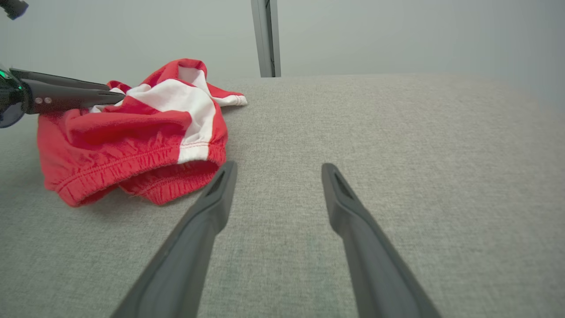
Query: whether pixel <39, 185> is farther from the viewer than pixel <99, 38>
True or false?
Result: false
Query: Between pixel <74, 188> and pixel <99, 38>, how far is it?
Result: 741 mm
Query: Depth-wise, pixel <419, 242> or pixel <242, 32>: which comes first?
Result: pixel <419, 242>
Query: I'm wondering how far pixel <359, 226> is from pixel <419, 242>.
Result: 87 mm
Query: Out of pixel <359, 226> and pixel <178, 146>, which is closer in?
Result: pixel <359, 226>
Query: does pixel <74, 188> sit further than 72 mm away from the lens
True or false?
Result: true
